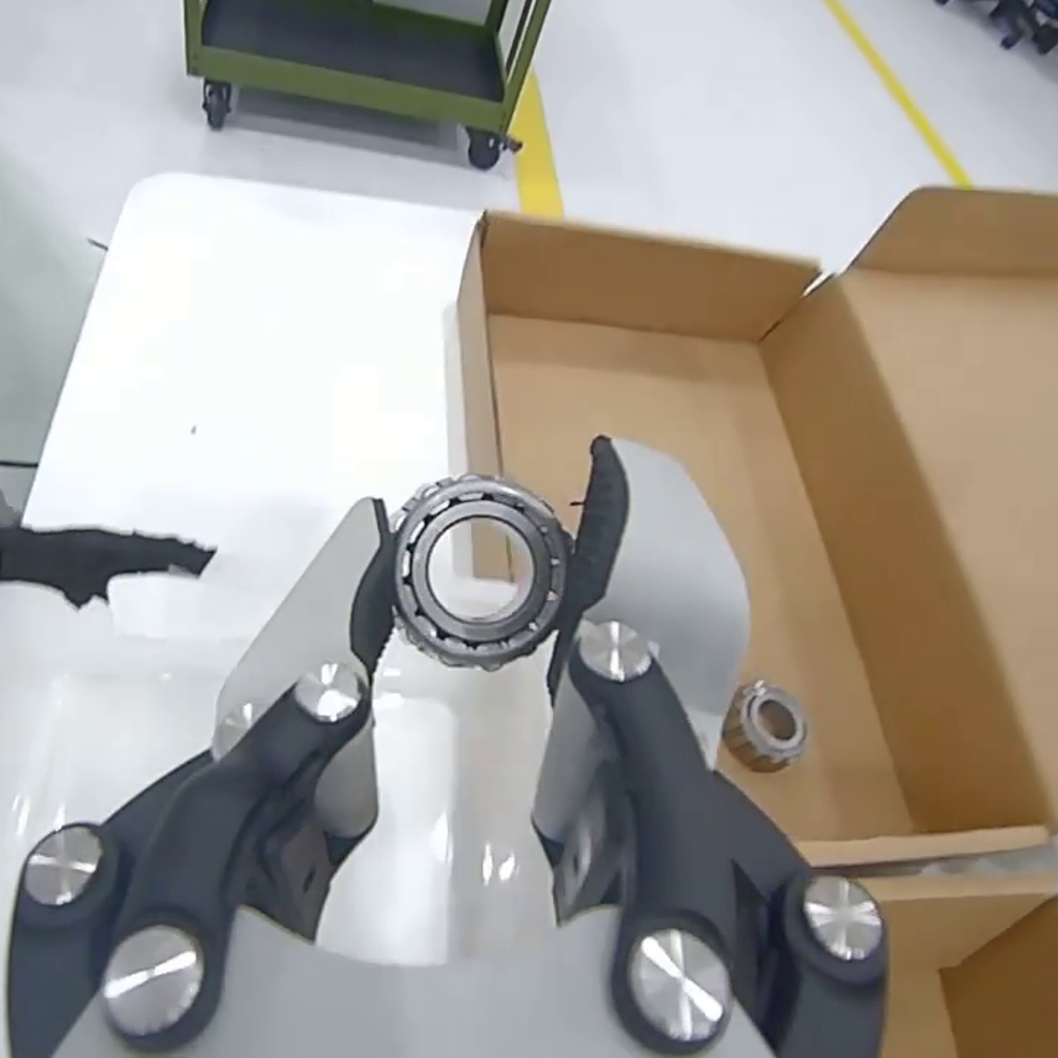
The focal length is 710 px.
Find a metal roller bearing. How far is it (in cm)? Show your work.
Pixel: (520, 628)
Edges: (482, 477), (482, 668)
Span in the image = 668 - 477 = 191 px
Real span ≈ 3.4 cm
Depth = focal length × real span / span in the image = 710 × 3.4 / 191 = 12.6 cm
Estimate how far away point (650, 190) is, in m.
1.598
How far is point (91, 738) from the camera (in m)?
0.275
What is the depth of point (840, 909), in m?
0.068
